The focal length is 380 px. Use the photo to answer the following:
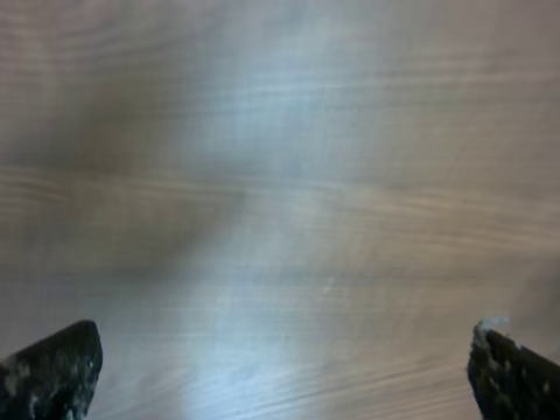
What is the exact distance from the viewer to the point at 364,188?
31.3 cm

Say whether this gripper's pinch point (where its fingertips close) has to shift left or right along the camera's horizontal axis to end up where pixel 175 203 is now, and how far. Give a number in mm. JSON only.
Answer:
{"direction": "left", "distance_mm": 79}

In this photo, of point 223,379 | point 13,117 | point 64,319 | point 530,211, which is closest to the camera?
point 13,117

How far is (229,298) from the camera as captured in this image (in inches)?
12.22

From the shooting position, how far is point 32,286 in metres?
0.28

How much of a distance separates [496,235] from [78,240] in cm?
35.8

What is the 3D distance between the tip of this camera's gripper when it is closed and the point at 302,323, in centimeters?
24.4

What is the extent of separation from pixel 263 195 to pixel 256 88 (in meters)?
0.08

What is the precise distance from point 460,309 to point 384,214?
0.435 ft

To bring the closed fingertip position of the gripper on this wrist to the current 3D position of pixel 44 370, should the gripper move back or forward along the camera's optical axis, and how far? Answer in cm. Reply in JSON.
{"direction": "back", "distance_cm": 2.0}

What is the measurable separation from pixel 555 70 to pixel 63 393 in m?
0.41

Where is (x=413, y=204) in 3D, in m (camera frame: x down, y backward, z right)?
(-0.005, -0.326, 0.116)

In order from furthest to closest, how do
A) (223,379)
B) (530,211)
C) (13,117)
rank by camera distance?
(530,211), (223,379), (13,117)

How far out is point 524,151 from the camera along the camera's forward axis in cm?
33.7

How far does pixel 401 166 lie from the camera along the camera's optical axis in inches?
12.43

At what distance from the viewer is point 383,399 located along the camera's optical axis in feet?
1.20

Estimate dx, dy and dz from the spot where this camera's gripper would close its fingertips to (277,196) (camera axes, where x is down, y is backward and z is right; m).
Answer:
(-0.044, -0.205, -0.004)

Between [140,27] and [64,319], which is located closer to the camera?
[140,27]

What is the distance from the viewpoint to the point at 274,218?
11.94 inches

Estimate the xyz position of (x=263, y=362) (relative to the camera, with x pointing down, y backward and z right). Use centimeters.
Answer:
(13.3, -33.0, -1.4)

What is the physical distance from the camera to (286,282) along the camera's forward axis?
318 mm

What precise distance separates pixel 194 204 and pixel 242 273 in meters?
0.07

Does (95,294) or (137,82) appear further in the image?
(95,294)

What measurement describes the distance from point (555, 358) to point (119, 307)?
44.9cm

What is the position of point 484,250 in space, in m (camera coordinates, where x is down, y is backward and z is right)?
(0.038, -0.352, 0.194)

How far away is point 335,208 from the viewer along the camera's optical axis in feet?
1.02

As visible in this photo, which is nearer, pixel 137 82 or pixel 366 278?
pixel 137 82
